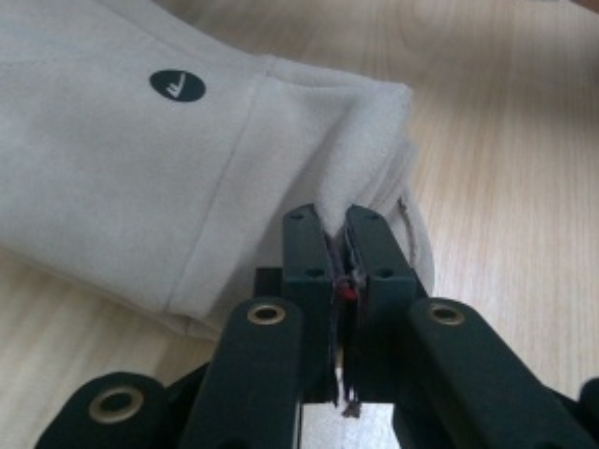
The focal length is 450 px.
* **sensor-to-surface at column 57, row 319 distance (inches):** 4.8
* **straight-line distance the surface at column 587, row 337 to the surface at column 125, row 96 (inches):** 6.7
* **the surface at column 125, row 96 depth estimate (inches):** 5.7
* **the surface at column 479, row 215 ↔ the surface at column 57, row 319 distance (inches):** 5.7
